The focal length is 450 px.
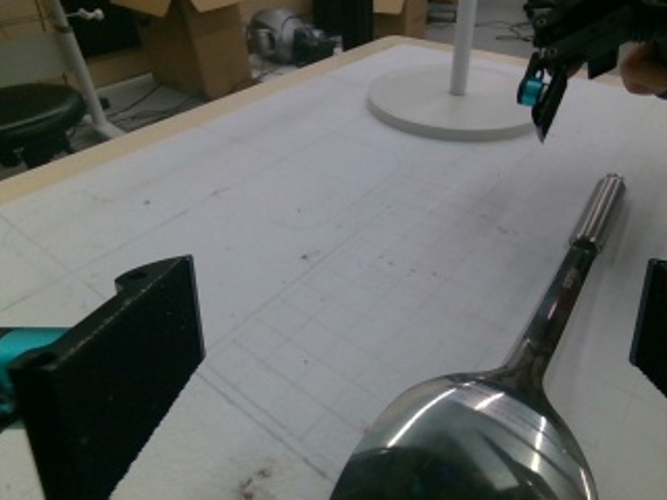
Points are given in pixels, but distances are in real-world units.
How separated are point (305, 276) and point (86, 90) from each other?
1.940 metres

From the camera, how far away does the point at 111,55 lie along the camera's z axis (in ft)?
7.928

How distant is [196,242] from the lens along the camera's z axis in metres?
0.338

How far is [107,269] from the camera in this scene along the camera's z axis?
0.320 meters

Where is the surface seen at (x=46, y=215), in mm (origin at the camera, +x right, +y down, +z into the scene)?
(-226, -27, 377)

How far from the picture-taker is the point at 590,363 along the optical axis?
23.4 centimetres

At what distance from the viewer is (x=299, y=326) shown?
0.886ft

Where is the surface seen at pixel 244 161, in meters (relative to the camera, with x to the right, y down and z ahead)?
(-0.082, -0.083, 0.432)

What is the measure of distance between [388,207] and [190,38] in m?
2.105

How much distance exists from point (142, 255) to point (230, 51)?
7.223ft

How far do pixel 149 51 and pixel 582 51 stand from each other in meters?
2.588

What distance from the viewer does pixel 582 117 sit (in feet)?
1.573

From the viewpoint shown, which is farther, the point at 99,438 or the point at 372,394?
the point at 372,394

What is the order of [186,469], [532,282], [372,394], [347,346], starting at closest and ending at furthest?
1. [186,469]
2. [372,394]
3. [347,346]
4. [532,282]

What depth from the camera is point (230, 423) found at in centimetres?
22.3

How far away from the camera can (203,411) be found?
23.0 centimetres

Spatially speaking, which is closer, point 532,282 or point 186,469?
point 186,469
